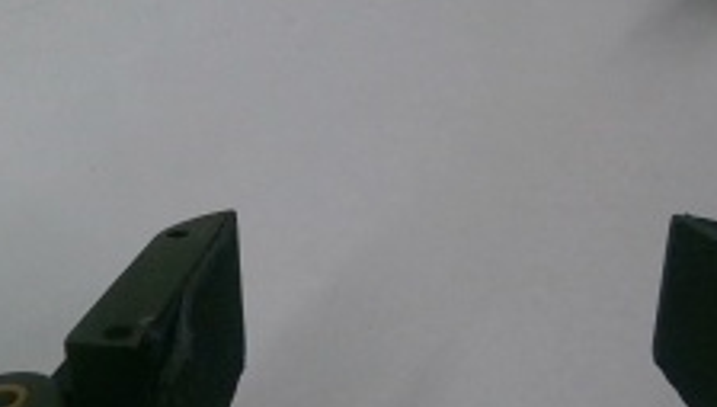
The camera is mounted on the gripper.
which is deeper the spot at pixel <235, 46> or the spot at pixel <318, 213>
The spot at pixel <235, 46>
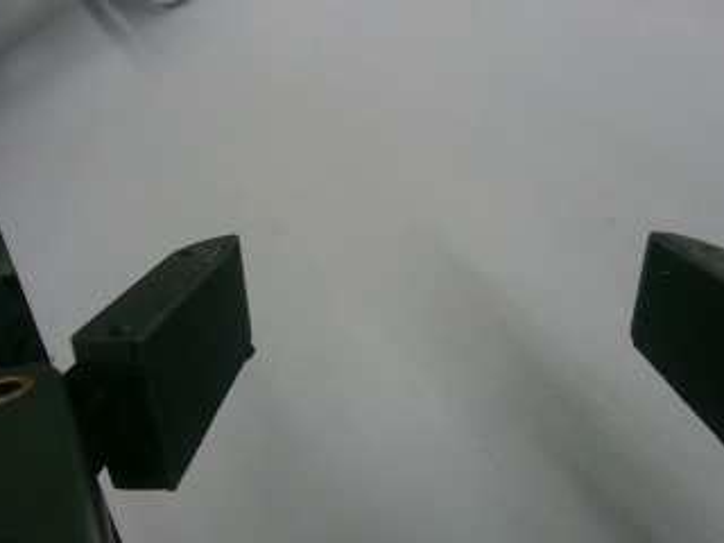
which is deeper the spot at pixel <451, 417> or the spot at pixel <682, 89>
The spot at pixel <682, 89>
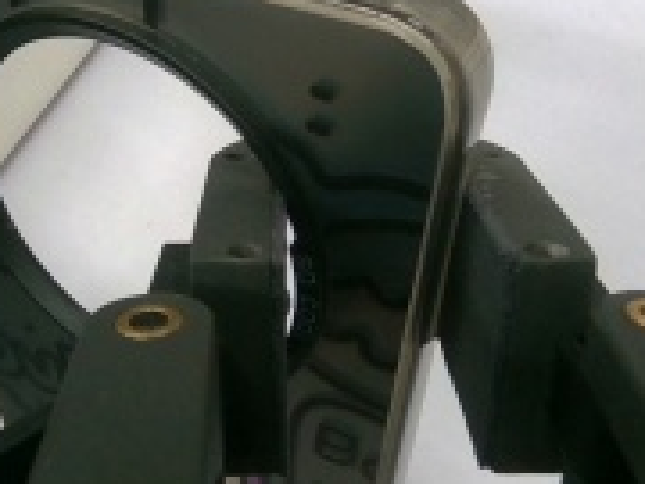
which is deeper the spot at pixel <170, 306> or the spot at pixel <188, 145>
The spot at pixel <188, 145>
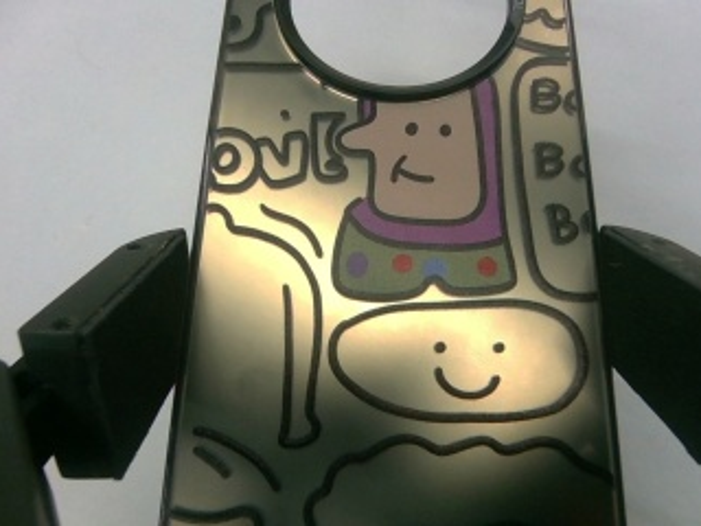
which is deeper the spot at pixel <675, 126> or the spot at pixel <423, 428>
The spot at pixel <675, 126>
